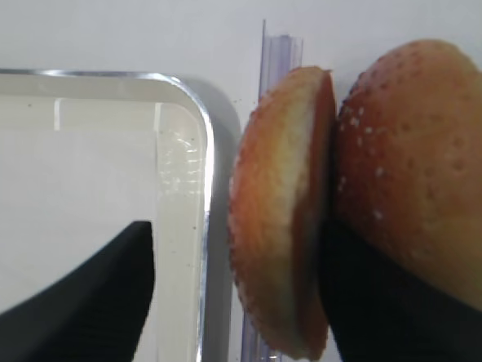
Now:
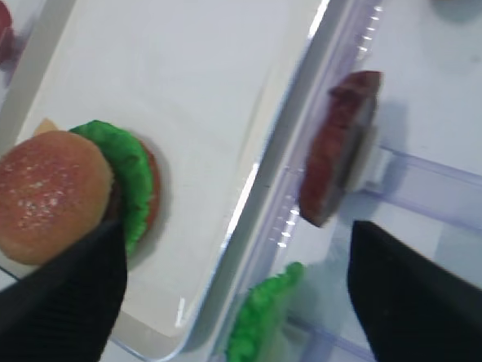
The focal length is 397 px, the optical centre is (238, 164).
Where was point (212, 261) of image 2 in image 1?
out of view
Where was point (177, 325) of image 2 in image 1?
out of view
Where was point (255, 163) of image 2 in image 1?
out of view
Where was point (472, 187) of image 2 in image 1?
out of view
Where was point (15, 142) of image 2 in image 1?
out of view
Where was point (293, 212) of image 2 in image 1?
out of view
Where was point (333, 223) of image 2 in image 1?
out of view
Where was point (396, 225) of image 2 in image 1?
out of view
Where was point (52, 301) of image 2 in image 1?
on the gripper
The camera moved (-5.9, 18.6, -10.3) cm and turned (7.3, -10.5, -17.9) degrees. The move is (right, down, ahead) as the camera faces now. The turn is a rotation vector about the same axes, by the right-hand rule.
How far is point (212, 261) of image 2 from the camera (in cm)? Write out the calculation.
Match in image 1: out of view, so can't triangulate
Estimated depth ≈ 28.3 cm
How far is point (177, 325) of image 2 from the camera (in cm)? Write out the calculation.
Match in image 1: out of view, so can't triangulate
Estimated depth ≈ 29.6 cm
